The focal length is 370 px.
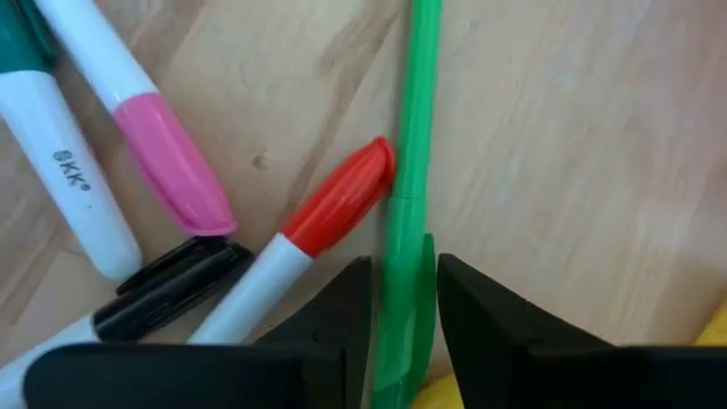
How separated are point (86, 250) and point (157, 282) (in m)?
0.018

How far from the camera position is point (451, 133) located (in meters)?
0.118

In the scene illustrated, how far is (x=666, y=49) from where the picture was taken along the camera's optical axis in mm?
139

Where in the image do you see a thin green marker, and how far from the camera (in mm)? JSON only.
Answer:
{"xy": [408, 170], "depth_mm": 104}

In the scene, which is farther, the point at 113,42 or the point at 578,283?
the point at 578,283

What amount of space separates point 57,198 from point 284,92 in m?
0.061

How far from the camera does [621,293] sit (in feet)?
0.439

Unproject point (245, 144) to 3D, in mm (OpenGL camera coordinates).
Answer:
(-33, 17, -103)

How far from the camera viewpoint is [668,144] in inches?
5.49

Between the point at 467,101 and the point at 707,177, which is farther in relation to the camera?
the point at 707,177

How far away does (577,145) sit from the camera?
129 mm

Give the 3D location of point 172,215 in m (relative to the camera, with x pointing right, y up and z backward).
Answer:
(-0.048, -0.002, -0.090)

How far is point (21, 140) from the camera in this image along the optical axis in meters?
0.082

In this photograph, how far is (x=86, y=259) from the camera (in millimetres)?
91

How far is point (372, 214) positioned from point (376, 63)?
0.151 feet

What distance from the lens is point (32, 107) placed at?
8.1 centimetres

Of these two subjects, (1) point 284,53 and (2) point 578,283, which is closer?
(1) point 284,53

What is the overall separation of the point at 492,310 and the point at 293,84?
80 mm
